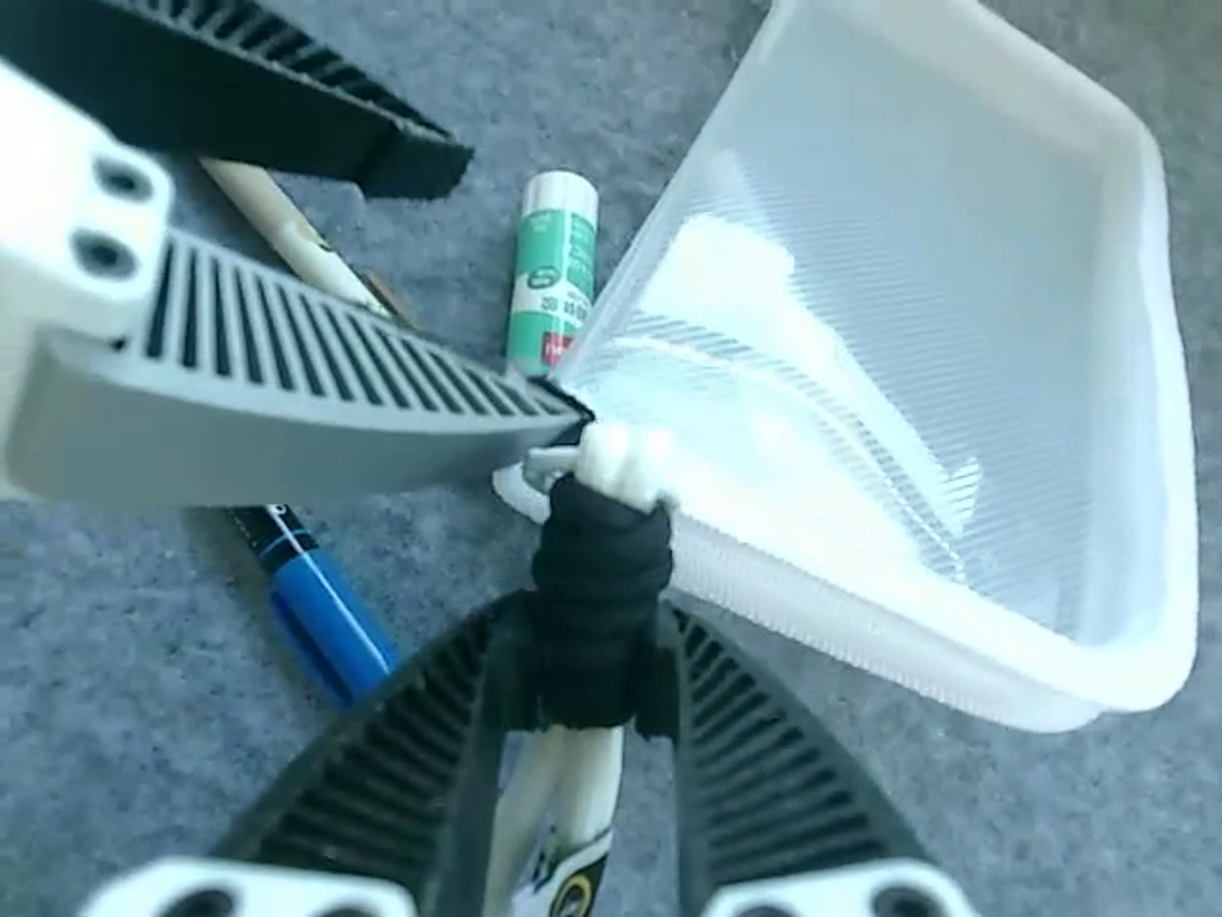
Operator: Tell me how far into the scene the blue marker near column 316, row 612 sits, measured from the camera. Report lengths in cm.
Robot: 16.9 cm
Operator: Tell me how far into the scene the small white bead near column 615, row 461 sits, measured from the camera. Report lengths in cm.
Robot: 10.7 cm
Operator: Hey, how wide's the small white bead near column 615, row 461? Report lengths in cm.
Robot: 1.2 cm
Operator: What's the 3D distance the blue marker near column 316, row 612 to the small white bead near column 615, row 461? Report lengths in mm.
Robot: 91 mm
